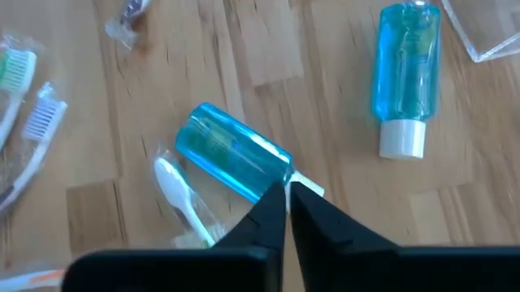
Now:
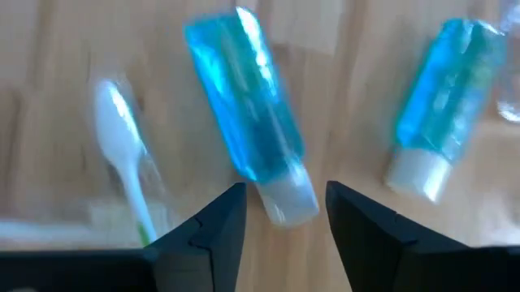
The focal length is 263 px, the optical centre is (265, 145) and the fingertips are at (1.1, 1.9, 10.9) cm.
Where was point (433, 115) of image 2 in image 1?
[397, 89]
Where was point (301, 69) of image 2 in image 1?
[283, 95]
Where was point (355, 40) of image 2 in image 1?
[316, 56]
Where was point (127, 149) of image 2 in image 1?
[181, 194]
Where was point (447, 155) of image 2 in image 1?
[418, 116]
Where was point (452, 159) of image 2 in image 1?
[424, 118]
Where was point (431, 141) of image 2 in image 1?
[402, 110]
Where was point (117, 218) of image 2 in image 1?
[190, 242]
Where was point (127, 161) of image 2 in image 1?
[184, 201]
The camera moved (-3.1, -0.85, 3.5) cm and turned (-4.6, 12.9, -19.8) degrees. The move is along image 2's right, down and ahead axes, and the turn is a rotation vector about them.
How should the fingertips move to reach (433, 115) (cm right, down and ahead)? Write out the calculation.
Match in image 1: (397, 89)
Lens distortion: small
Corrected for the turn = (397, 89) rotated by (4.6, -12.9, 19.8) degrees = (345, 108)
Disparity in x = 345 - 433 = -88 px
Pixels from centre = 345 - 265 = 80 px
Depth = (focal length * move right - pixels from centre * move ahead) / disparity = (263 * (-3.1) - 80 * 3.5) / (-88) = (-815.3 - 280) / (-88) = -1095.3 / (-88) = 12.4 cm
Right of the camera = (x - centre x) * depth / focal length = (433 - 265) * 12.4 / 263 = 7.9 cm
Down from the camera = (y - centre y) * depth / focal length = (115 - 145) * 12.4 / 263 = -1.4 cm
Offset = (right, down, depth) - fingertips = (7.9, -1.4, 12.4) - (1.1, 1.9, 10.9) = (6.8, -3.3, 1.5) cm
Would the fingertips close on that exact spot? no
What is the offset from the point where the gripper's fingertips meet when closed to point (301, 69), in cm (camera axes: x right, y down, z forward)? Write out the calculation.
Match in image 1: (283, 95)
Lens distortion: small
Corrected for the turn = (283, 95) rotated by (4.6, -12.9, 19.8) degrees = (244, 72)
Disparity in x = 244 - 301 = -57 px
Pixels from centre = 244 - 265 = -21 px
Depth = (focal length * move right - pixels from centre * move ahead) / disparity = (263 * (-3.1) - (-21) * 3.5) / (-57) = (-815.3 - (-73.5)) / (-57) = -741.8 / (-57) = 13.0 cm
Right of the camera = (x - centre x) * depth / focal length = (301 - 265) * 13.0 / 263 = 1.8 cm
Down from the camera = (y - centre y) * depth / focal length = (69 - 145) * 13.0 / 263 = -3.8 cm
Offset = (right, down, depth) - fingertips = (1.8, -3.8, 13.0) - (1.1, 1.9, 10.9) = (0.7, -5.7, 2.1) cm
Would the fingertips close on that exact spot? no
